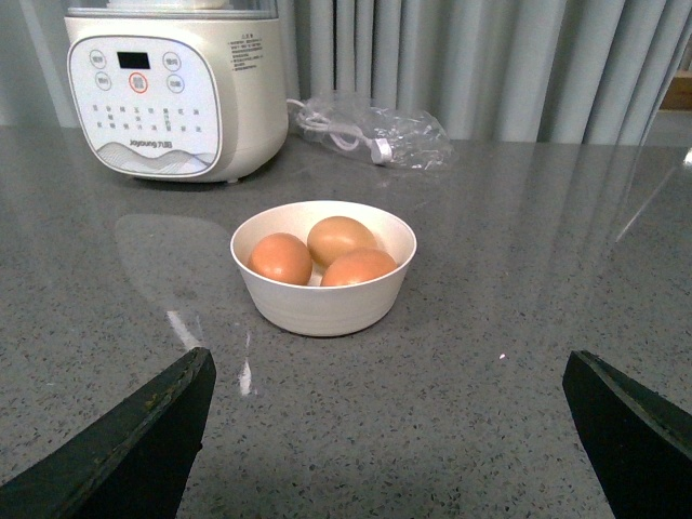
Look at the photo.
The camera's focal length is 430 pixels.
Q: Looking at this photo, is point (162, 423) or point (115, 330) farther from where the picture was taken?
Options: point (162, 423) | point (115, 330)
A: point (115, 330)
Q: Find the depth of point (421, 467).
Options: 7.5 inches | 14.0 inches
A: 7.5 inches
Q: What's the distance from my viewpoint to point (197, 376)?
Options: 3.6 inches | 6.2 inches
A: 3.6 inches
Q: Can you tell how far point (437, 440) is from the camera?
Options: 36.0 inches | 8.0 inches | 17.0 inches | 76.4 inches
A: 8.0 inches
